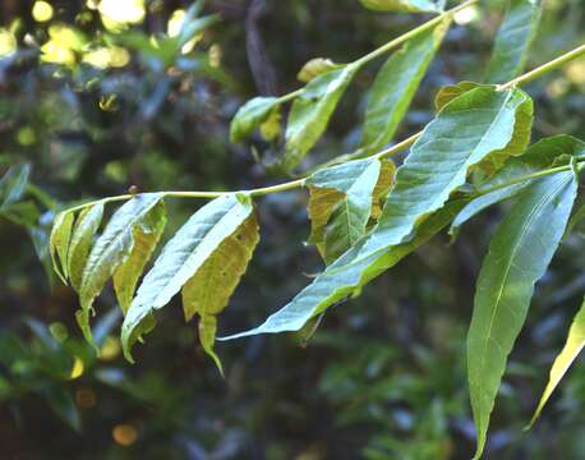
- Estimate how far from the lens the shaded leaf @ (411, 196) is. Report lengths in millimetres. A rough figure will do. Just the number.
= 451
